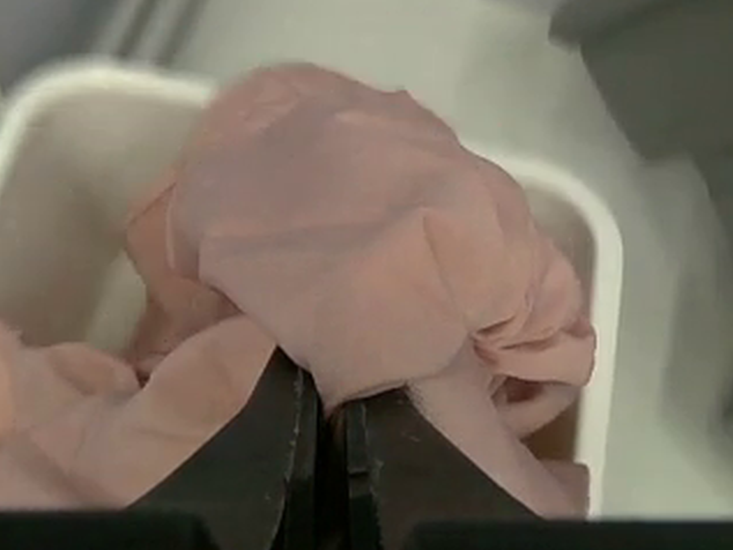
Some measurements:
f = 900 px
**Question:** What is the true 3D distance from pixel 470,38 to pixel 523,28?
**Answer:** 4.0 centimeters

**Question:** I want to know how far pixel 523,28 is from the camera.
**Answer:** 64.0 centimeters

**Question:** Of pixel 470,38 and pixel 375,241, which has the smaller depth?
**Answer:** Pixel 375,241

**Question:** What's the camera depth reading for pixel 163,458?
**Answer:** 12.6 centimeters

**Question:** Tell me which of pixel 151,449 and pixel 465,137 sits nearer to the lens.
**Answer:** Pixel 151,449

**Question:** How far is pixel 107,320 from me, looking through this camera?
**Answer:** 51.1 centimeters

